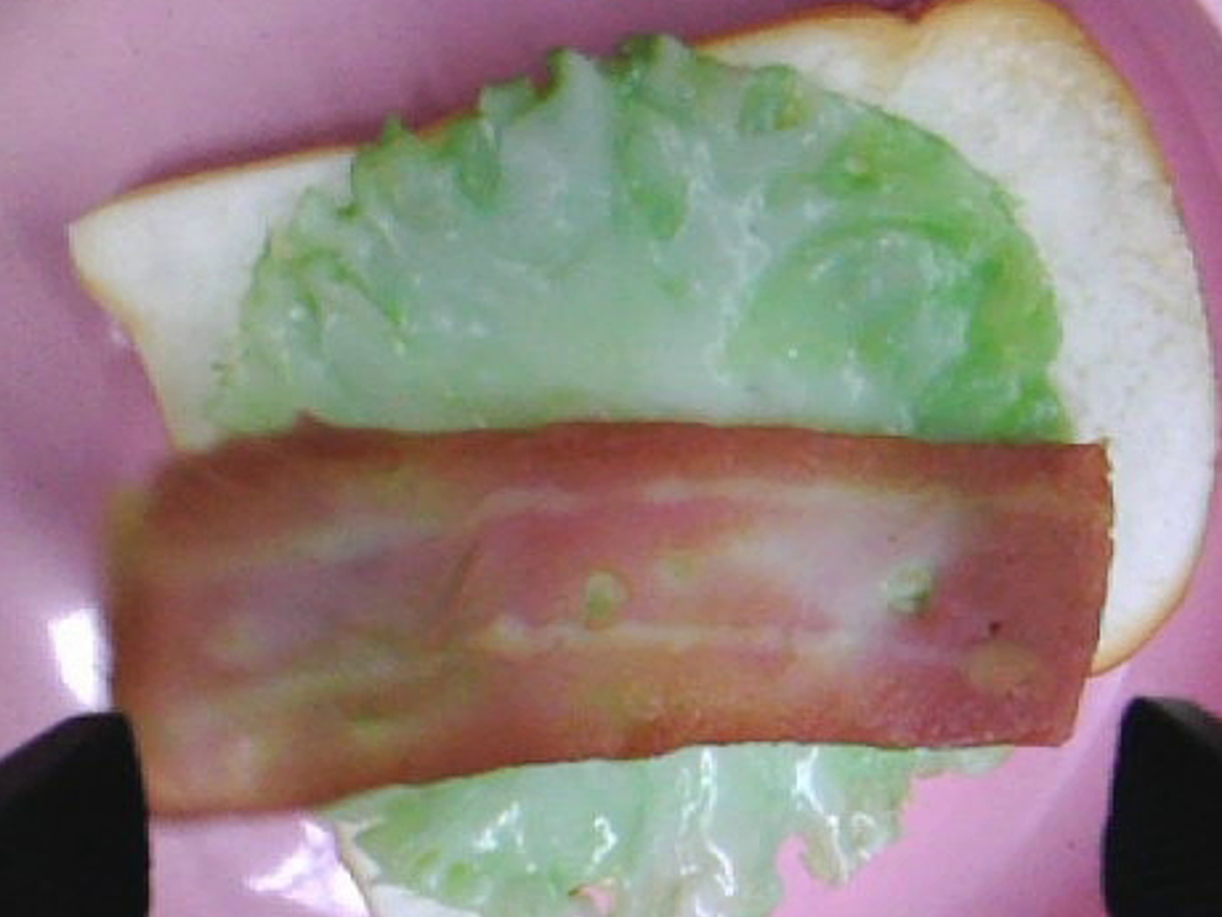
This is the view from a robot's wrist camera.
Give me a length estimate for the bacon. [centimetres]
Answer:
12.4
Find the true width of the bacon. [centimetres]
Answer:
4.3
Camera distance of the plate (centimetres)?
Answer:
15.7
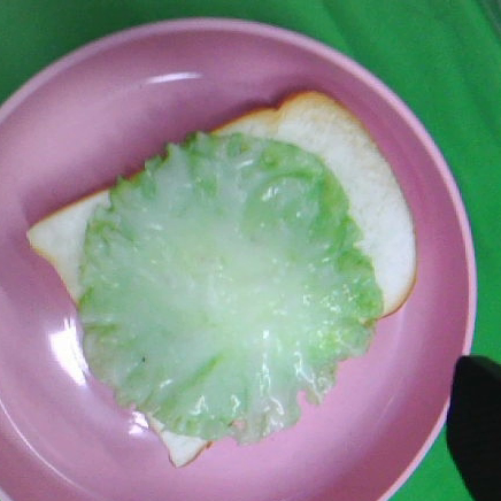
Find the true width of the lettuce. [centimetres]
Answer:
11.3
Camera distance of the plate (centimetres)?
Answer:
22.8
